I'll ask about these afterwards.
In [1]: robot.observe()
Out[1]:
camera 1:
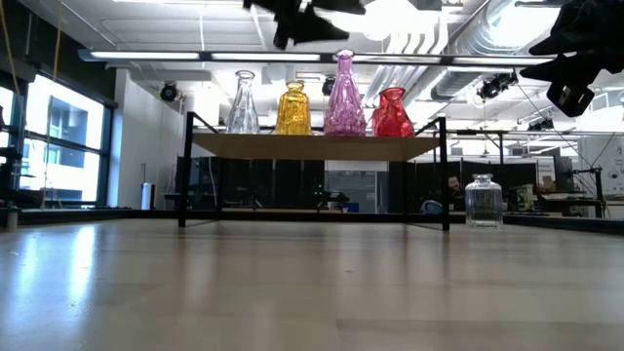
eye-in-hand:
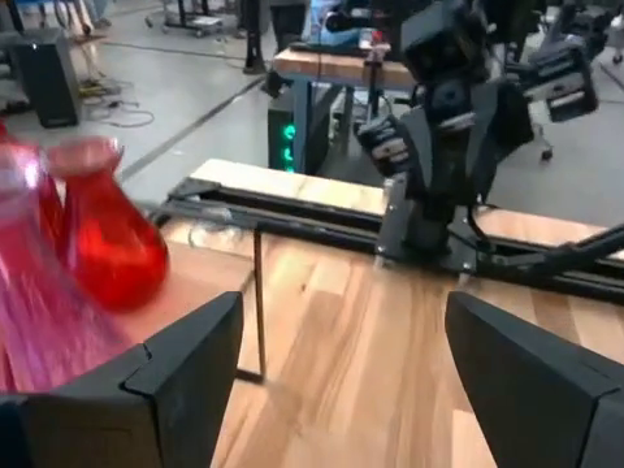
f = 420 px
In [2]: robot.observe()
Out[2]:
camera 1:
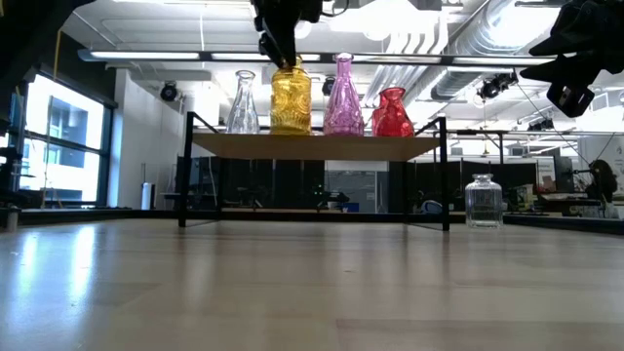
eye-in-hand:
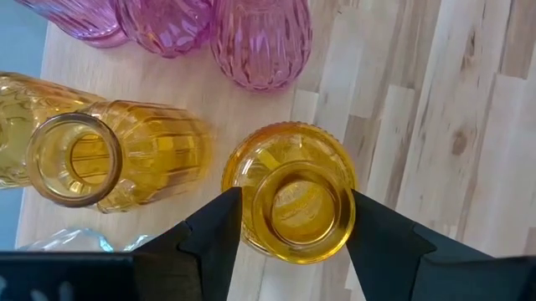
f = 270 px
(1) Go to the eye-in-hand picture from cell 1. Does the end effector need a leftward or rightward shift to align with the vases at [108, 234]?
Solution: That's left.
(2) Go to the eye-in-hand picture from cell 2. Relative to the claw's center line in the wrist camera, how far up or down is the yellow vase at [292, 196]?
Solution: Around 0.008 m up, I think.
